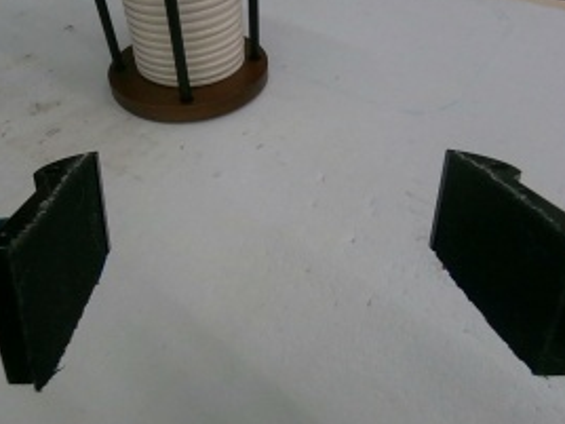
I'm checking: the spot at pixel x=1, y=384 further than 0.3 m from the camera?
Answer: Nope
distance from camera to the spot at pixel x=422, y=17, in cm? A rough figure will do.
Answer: 37 cm
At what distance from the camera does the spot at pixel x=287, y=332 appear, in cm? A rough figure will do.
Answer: 18 cm
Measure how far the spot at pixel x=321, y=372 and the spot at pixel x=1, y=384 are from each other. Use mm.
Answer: 120 mm
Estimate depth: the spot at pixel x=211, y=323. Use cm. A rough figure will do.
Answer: 18 cm
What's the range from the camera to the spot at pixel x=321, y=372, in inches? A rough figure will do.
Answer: 7 in
